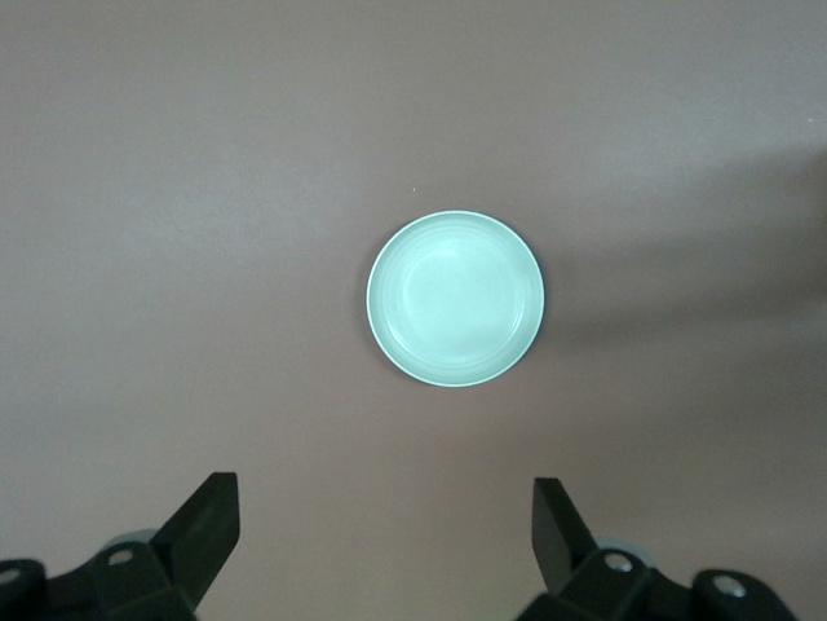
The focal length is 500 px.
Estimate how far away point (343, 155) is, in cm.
51.8
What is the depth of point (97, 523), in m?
0.594
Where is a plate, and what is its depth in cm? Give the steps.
Location: (455, 283)
Endpoints: (367, 298), (543, 298)
Size in the image = 543 − 367 = 176 px
Real size ≈ 18.4 cm
Distance = focal length × real size / size in the image = 500 × 18.4 / 176 = 52.3 cm
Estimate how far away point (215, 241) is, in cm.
53.4
